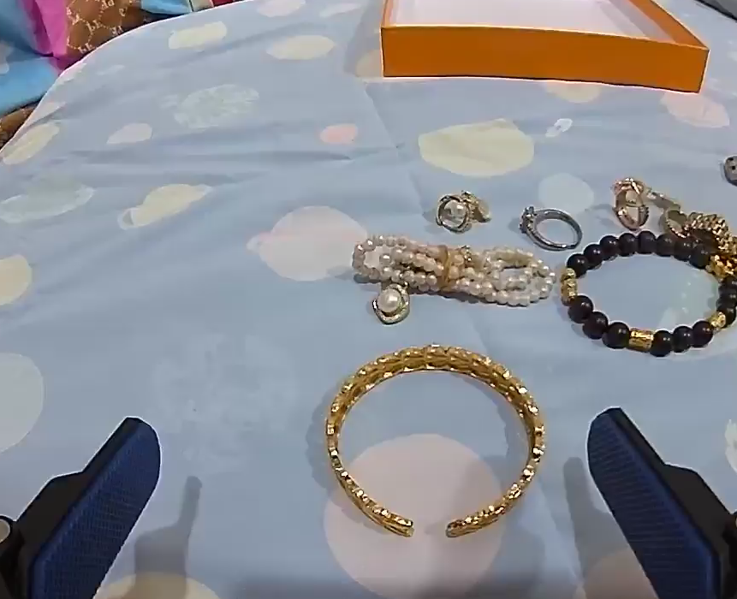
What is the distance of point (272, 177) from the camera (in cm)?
23.3

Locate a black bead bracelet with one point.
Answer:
[652, 339]

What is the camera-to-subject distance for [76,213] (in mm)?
229

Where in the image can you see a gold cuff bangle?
[528,418]

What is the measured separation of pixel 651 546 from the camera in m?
0.080

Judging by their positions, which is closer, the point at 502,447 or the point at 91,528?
the point at 91,528

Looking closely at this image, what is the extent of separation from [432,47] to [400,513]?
25.0 centimetres

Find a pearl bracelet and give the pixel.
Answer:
(447, 269)

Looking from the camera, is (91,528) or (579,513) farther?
(579,513)

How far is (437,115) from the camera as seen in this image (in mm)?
259

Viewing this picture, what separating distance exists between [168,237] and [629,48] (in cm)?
27.1

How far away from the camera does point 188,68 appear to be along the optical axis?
0.336 metres

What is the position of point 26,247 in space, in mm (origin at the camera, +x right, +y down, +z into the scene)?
(-166, -22, 216)

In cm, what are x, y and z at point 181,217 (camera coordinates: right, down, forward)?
(-8.2, -3.5, 21.9)

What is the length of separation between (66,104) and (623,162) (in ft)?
1.180

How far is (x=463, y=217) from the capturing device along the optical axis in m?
0.202

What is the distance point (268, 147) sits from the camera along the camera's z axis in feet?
0.826

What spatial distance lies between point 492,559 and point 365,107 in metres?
0.230

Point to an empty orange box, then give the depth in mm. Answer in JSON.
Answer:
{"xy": [541, 50], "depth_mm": 268}

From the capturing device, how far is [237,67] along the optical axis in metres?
0.325

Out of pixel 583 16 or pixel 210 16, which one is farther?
pixel 210 16
